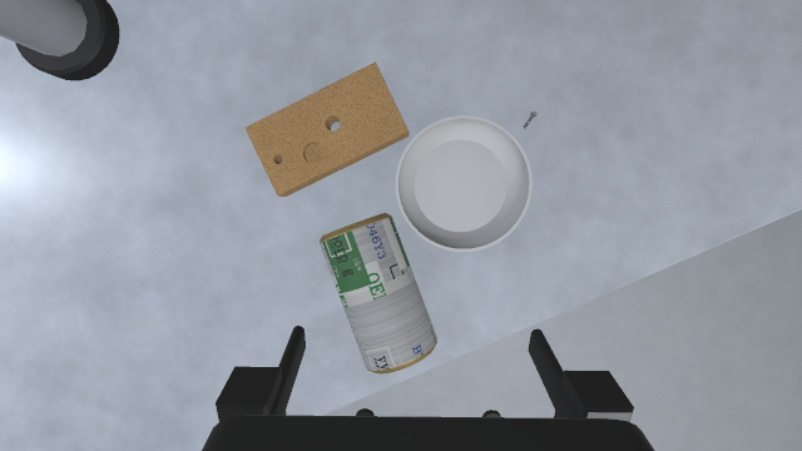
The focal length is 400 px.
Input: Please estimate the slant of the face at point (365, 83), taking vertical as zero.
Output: 90 deg.
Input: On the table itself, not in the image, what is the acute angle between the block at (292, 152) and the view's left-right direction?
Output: 26 deg.
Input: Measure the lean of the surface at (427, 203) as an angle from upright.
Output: 90 deg.
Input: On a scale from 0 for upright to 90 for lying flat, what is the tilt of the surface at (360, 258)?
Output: 89 deg.
